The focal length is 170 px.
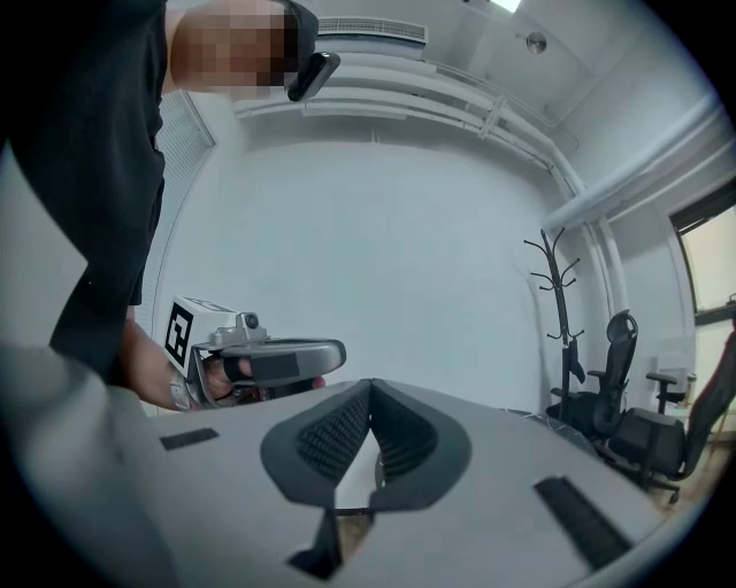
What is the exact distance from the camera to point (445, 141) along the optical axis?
127.9 cm

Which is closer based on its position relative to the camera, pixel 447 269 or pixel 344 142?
pixel 447 269

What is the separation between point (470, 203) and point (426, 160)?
1.698ft

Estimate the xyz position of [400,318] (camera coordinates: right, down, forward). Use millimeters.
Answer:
(160, 130, 905)

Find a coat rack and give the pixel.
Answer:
(560, 300)

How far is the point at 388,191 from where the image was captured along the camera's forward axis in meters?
1.067

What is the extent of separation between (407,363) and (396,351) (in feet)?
0.291

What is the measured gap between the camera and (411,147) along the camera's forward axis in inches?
47.19

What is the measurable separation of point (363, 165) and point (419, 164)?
44.5 centimetres

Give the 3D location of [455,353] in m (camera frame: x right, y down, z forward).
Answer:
(0.485, 0.336, 0.902)

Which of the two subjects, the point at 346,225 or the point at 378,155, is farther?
the point at 378,155

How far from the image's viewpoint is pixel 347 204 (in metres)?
1.013

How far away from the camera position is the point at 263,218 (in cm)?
93.4

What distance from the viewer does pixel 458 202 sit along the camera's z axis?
1.119 meters

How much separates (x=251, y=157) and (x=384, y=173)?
110.2 centimetres

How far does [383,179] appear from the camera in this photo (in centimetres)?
108.6

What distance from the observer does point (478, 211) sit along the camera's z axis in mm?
1127
